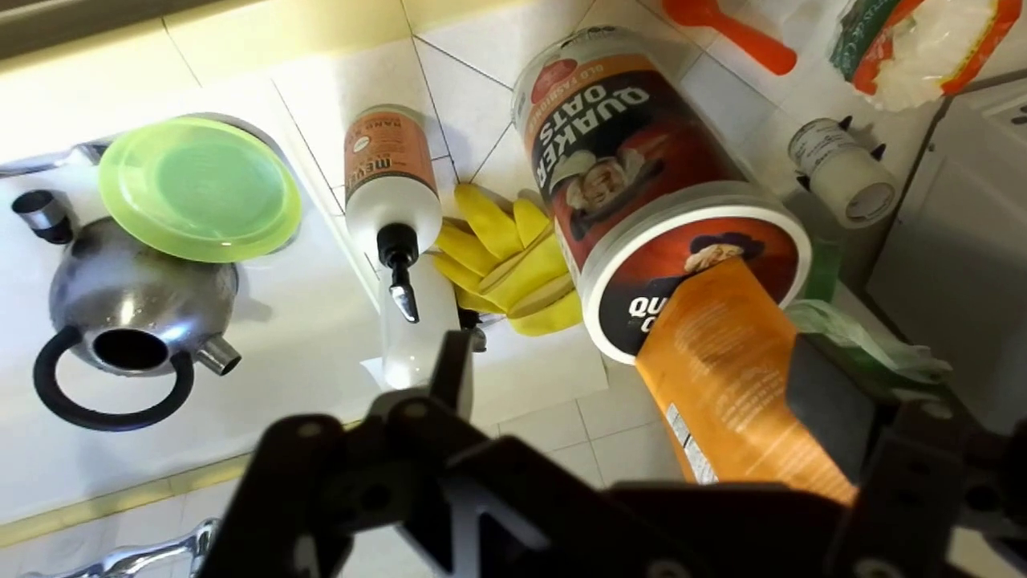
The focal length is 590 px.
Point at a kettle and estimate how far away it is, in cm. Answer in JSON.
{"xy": [140, 302], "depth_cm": 65.6}
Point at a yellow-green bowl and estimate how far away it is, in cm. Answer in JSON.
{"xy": [197, 185], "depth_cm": 61.9}
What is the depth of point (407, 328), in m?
0.52
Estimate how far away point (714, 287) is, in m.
0.31
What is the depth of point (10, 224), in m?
0.66
